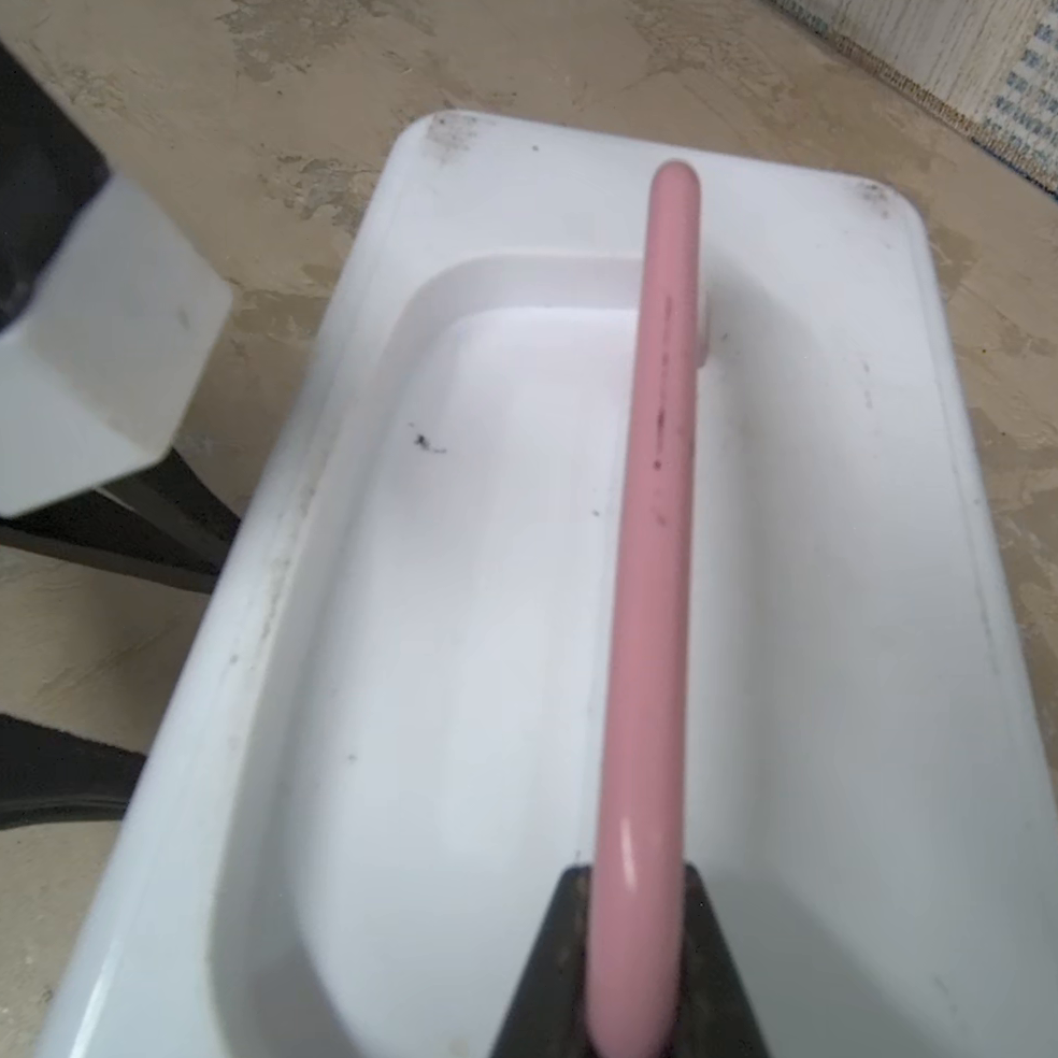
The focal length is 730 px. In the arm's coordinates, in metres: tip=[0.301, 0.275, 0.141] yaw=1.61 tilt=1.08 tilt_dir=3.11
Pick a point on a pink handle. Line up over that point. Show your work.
Pink handle: pixel (635, 883)
Where the gripper would land: (620, 920)
Error right in the picture: about -0.002 m
Error up in the picture: about -0.001 m
Picture right, in the arm's axes = (cos(yaw), sin(yaw)) = (cos(1.61), sin(1.61)) = (-0.039, 0.999)
Picture up, in the arm's axes = (-sin(yaw), cos(yaw)) = (-0.999, -0.039)
Move = error right * picture right + error up * picture up = -0.002 * (-0.039, 0.999) + (-0.001) * (-0.999, -0.039) = (0.001, -0.002) m
Target = tip + move = (0.301, 0.275) + (0.001, -0.002) = (0.302, 0.273) m
Distance to move = sqrt(0.001^2 + (-0.002)^2) = 0.002 m
Already lined up (within 0.02 m)? 0.002 < 0.02, so yes
